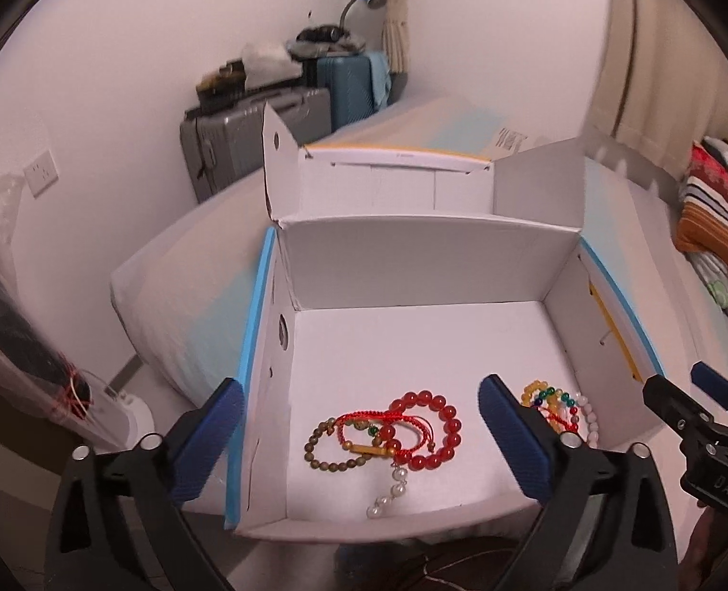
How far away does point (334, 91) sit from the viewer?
2.747 feet

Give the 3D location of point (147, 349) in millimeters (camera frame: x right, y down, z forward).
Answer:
(-320, 78, 341)

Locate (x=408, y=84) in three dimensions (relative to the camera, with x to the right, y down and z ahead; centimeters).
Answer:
(21.2, -100.0, 111.5)

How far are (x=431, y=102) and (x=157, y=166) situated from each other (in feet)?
3.47

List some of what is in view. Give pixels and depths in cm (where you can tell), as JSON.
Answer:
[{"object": "red bead bracelet", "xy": [430, 430]}, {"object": "open white box", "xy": [430, 269], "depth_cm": 30.1}, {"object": "brown bead bracelet", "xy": [334, 444]}, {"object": "red cord bracelet", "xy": [387, 430]}]

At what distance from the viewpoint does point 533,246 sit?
284mm

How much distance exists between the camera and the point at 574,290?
0.941 ft

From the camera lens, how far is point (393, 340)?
310 mm

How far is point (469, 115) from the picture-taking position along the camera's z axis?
3.174ft

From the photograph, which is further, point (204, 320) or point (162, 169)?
point (162, 169)

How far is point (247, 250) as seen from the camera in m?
0.40

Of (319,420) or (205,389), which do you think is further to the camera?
(205,389)

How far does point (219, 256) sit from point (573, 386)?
502 millimetres

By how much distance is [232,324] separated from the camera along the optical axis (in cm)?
32.2

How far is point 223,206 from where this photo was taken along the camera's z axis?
48.2 centimetres

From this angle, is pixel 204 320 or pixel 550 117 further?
pixel 550 117

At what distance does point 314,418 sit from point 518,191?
432 millimetres

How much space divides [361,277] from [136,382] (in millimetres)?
1006
